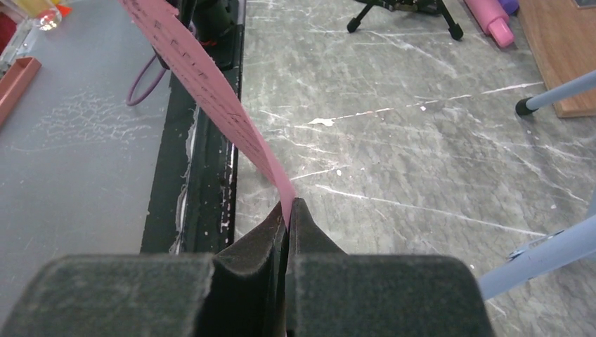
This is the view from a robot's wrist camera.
Check which of the point at 433,20 and the point at 371,131 is farther from the camera. Use a full sentence.
Answer:
Comparing the point at 433,20 with the point at 371,131, the object at greater depth is the point at 433,20.
Say the depth of the point at 223,195. Use a full sentence.
Answer:
The point at 223,195 lies at roughly 39.4 cm from the camera.
What's the camera's distance to the point at 79,268? Use a full sentence.
Answer:
The point at 79,268 has a depth from the camera of 3.3 cm.
depth from camera for the point at 308,246
Use a full sentence.
Answer:
The point at 308,246 has a depth from the camera of 8.6 cm.
Which is further off, the point at 307,286 or the point at 481,283? Use a full sentence.
Answer:
Given the point at 307,286 and the point at 481,283, the farther one from the lens is the point at 481,283.
how far is it the point at 371,131 to the point at 223,195
Use a full sentence.
Answer:
The straight-line distance between the point at 371,131 and the point at 223,195 is 20.9 cm.
